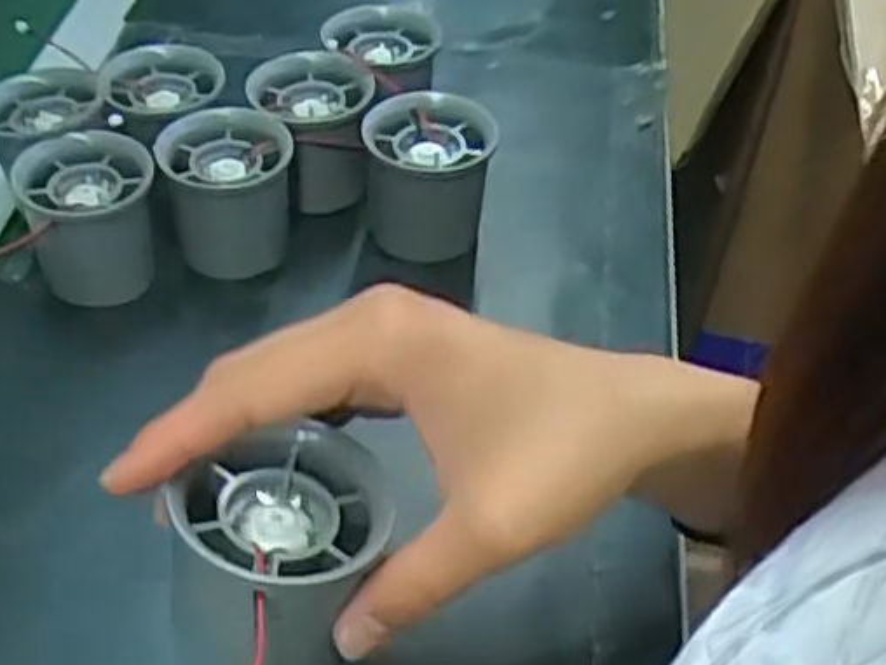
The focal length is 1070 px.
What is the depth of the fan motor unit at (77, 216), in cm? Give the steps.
Edges: (85, 130), (84, 307)
Actual span ≈ 7.3 cm
Span in pixels = √((85 − 84)² + (307 − 130)²) = 177 px
Distance = focal length × actual span ÷ span in pixels = 1070 × 7.3 ÷ 177 = 44.1 cm
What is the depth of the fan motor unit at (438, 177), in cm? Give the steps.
Edges: (429, 90), (429, 264)
Actual span ≈ 7.5 cm
Span in pixels = 264 − 90 = 174 px
Distance = focal length × actual span ÷ span in pixels = 1070 × 7.5 ÷ 174 = 46.1 cm
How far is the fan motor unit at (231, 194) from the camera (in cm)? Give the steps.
Edges: (223, 107), (223, 280)
Actual span ≈ 7.3 cm
Span in pixels = 280 − 107 = 173 px
Distance = focal length × actual span ÷ span in pixels = 1070 × 7.3 ÷ 173 = 45.2 cm
